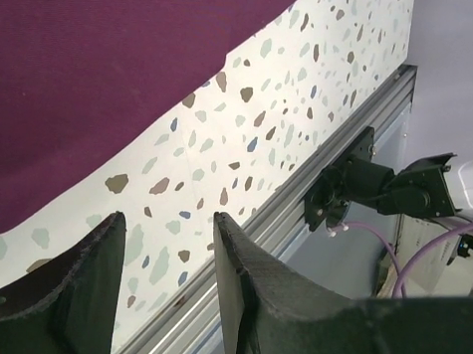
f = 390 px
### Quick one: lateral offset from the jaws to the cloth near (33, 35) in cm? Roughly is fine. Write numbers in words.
left by six centimetres

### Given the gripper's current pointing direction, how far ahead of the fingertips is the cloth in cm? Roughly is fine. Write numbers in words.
seven centimetres

